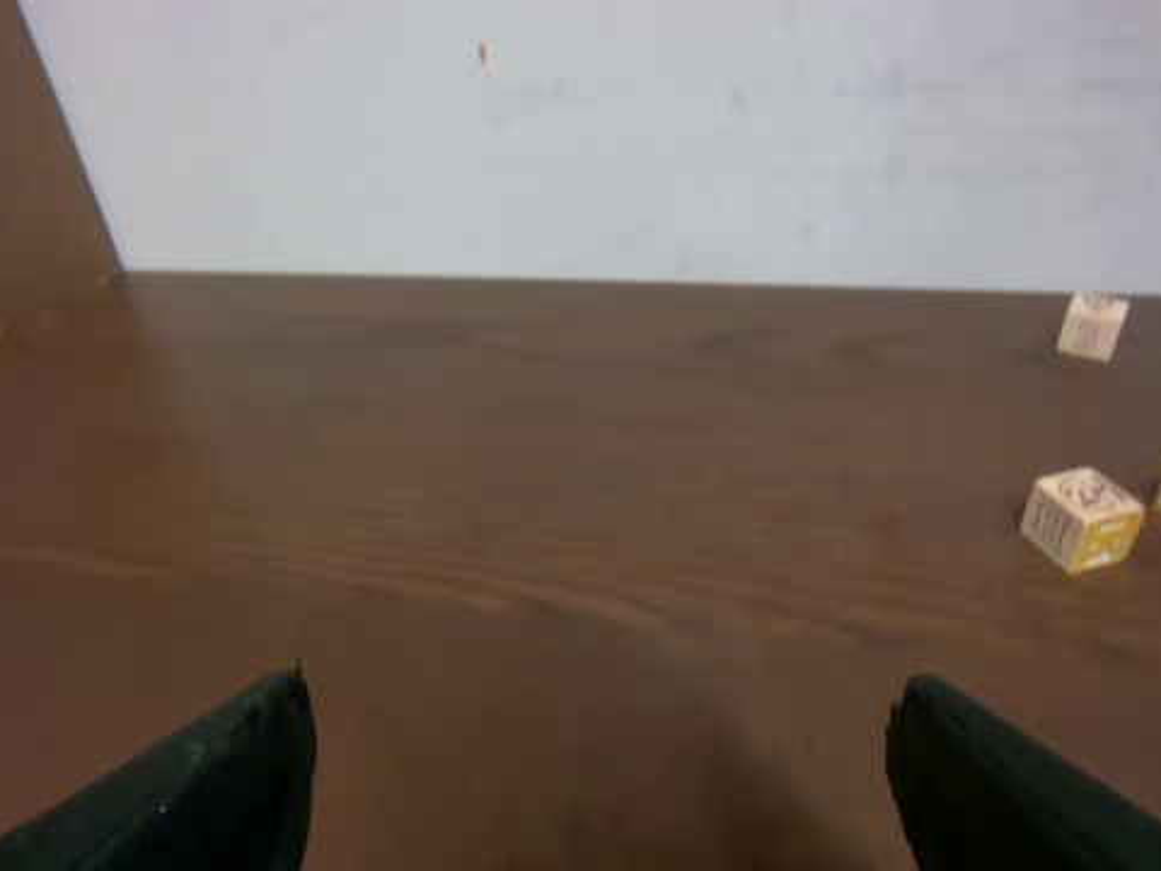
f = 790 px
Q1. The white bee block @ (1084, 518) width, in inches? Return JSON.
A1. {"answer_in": 1.9}

